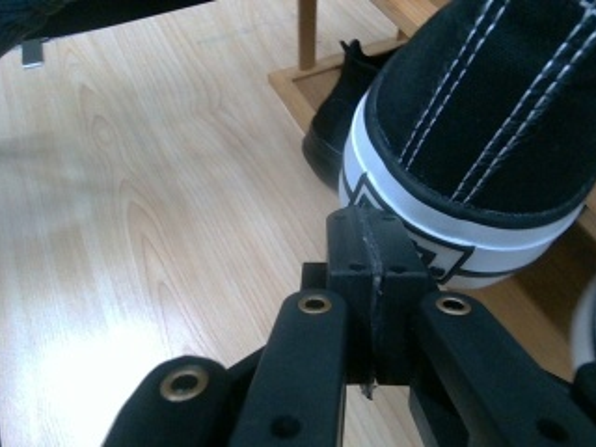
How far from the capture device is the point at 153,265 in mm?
343

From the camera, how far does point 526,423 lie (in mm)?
47

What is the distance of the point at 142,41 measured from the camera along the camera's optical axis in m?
0.501

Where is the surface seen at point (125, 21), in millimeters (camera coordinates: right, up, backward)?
(-221, 260, -529)

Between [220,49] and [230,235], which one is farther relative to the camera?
[220,49]

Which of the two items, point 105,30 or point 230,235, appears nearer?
point 230,235

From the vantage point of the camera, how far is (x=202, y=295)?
329 millimetres

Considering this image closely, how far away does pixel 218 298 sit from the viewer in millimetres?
328

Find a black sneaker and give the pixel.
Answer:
[494, 112]

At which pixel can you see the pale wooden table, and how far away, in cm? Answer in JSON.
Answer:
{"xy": [140, 224], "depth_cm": 36.4}

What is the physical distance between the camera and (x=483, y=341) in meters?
0.063

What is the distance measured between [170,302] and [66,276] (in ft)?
0.297

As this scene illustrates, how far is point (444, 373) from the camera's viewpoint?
0.206 ft

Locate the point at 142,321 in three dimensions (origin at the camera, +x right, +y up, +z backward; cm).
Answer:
(-12.0, -7.6, -31.8)

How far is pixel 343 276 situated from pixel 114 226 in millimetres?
329

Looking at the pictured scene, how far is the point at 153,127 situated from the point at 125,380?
0.823 feet

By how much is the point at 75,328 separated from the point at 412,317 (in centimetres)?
31.1

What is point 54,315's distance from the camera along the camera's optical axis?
321 mm

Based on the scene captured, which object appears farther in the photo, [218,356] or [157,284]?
[157,284]
